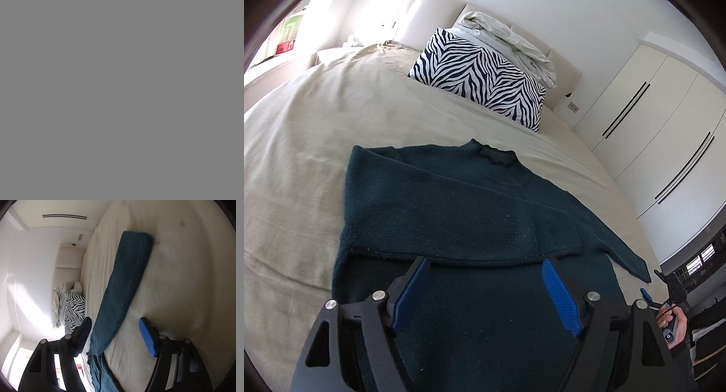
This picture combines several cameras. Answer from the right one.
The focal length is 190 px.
Q: Depth estimate for pixel (386, 299), please.
A: 0.067 meters
Q: Distance, pixel (549, 107) to pixel (391, 175)?
A: 2.050 meters
Q: Distance, pixel (633, 199) to pixel (386, 299)?
A: 2.012 meters
Q: Which sits closer to the camera, pixel (549, 107) or pixel (476, 273), in this frame?
A: Pixel (476, 273)
Q: Does the camera see pixel (633, 199) at a greater distance than pixel (391, 175)? Answer yes or no.
A: Yes
Q: Camera-to-pixel (340, 302) range?
A: 0.101 meters
Q: Please report the distance between the lens and pixel (564, 214).
A: 0.352 meters
